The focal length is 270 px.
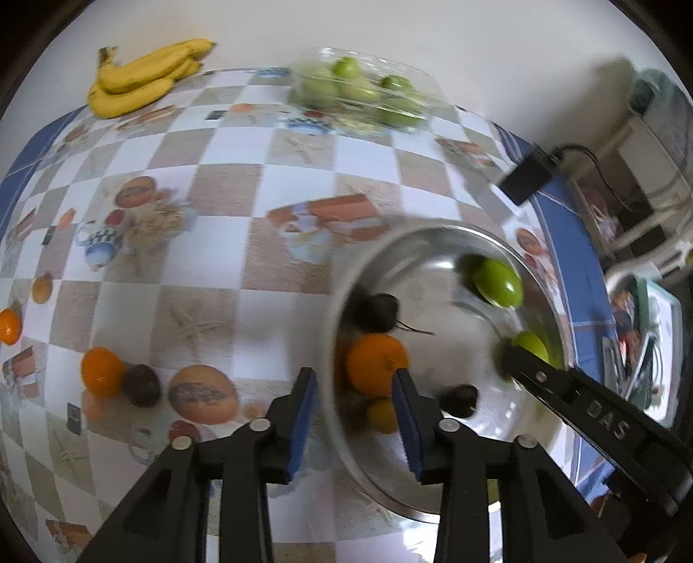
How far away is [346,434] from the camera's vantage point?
14.0 cm

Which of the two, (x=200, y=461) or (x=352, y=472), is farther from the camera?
(x=352, y=472)

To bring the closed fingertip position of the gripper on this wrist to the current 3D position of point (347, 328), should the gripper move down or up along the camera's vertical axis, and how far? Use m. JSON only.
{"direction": "up", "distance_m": 0.019}

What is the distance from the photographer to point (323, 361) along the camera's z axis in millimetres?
146

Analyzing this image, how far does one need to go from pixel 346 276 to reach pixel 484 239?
135mm

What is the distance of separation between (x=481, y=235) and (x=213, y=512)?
0.30 m

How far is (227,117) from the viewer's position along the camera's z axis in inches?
8.89

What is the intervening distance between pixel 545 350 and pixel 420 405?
181 mm

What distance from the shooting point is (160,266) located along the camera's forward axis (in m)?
0.17

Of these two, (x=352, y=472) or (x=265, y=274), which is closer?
(x=352, y=472)

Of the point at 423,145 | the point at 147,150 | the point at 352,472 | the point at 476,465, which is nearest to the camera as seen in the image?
the point at 476,465

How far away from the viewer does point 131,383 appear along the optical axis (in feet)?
0.40

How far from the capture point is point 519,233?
0.28 metres

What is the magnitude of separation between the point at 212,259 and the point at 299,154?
0.13 m

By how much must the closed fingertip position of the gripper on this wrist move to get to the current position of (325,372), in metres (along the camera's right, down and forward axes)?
(-0.014, 0.003, 0.013)

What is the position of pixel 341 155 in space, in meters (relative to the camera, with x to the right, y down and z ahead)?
(-0.010, -0.151, 0.238)

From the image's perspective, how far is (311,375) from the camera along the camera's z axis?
0.353 feet

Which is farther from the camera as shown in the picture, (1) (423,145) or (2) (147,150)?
(1) (423,145)

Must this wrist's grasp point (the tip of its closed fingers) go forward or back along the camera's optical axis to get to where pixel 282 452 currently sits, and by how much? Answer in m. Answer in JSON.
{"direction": "back", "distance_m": 0.061}

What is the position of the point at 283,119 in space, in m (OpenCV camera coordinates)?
(-0.077, -0.210, 0.240)

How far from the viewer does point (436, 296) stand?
0.21 meters

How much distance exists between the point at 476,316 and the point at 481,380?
5.7 cm

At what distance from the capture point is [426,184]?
0.26 metres

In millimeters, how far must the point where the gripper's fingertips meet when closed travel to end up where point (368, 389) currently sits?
31

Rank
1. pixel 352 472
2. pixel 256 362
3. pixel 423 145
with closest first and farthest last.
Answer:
pixel 352 472 < pixel 256 362 < pixel 423 145

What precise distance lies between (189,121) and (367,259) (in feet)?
0.92

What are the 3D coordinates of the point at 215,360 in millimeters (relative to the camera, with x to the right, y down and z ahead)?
(-91, 37, 160)
